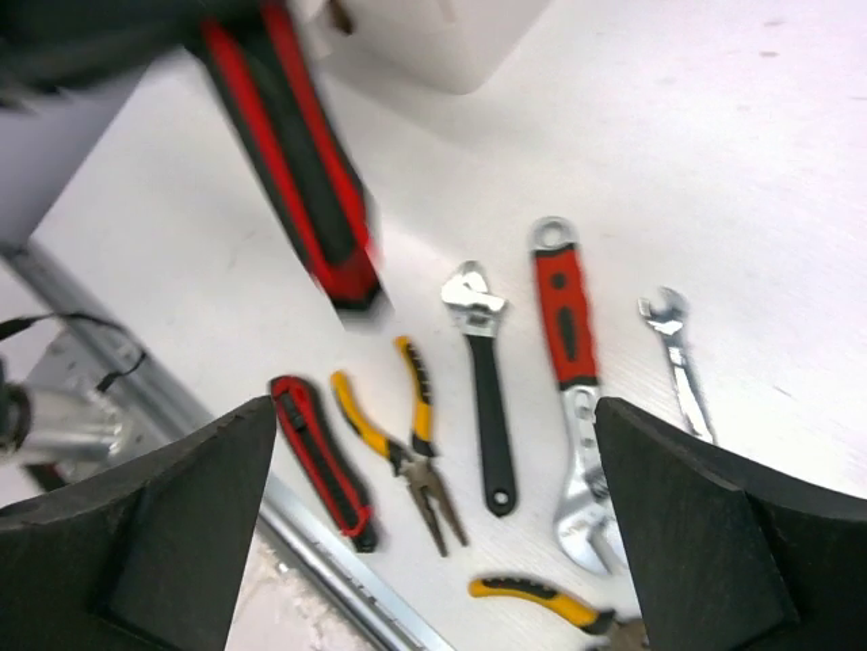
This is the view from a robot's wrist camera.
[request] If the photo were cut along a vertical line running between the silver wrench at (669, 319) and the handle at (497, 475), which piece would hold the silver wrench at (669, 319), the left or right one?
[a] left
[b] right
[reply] b
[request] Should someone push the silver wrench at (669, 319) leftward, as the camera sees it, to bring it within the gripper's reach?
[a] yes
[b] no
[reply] a
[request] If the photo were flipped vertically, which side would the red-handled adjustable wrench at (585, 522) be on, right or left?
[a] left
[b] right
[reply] b
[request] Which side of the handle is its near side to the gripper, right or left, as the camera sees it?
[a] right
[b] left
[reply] b
